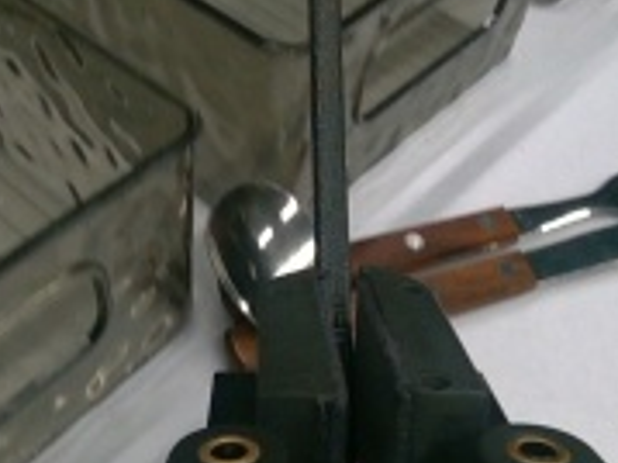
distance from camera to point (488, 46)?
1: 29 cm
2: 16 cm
1
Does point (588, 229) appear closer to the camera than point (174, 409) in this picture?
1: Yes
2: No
2
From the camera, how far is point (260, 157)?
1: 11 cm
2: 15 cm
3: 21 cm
3
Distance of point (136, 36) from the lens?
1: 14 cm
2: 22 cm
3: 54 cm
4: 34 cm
2
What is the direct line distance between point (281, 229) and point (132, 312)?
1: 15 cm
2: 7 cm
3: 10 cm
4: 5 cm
4
